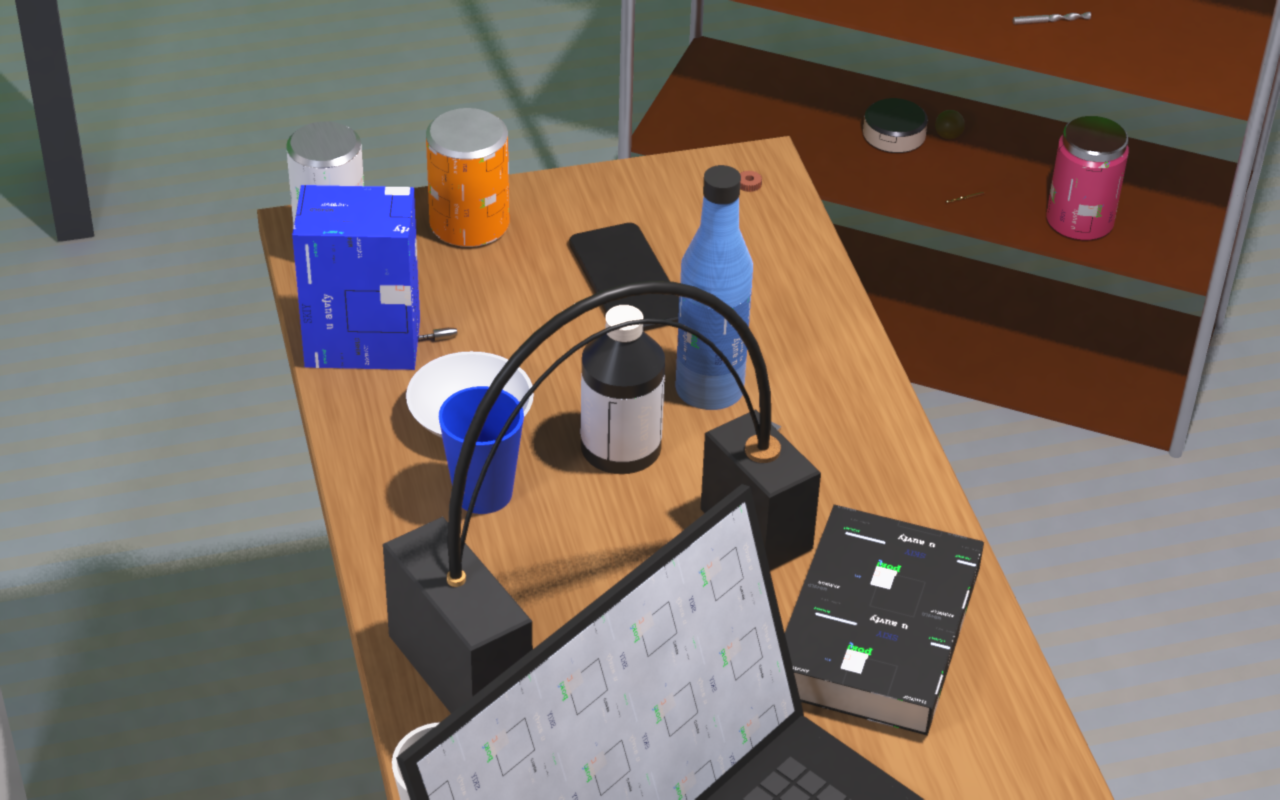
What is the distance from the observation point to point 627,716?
1725mm

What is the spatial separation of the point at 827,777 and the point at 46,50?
1958mm

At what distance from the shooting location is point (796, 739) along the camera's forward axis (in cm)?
185.1

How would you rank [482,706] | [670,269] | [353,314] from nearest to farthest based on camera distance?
[482,706] < [353,314] < [670,269]

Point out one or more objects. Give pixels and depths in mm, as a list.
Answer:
- gear (750,181): 2349 mm
- bottle (622,397): 2008 mm

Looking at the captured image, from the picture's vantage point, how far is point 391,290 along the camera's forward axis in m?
2.093

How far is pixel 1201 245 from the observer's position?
3203 mm

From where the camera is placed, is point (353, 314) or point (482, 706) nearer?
point (482, 706)

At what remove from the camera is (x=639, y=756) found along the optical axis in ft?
5.719

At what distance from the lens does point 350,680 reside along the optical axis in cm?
300.3

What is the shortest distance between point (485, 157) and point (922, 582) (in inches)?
22.62

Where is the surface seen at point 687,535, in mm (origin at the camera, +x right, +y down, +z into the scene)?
(33, 95, 1730)

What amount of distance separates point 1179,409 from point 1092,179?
1.157 ft

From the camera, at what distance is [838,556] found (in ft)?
6.433

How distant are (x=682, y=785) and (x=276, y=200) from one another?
2056 millimetres

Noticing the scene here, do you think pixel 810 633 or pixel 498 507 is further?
pixel 498 507

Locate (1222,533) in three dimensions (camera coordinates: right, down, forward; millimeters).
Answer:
(758, 174, 3219)

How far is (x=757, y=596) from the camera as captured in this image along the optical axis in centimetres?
179.9
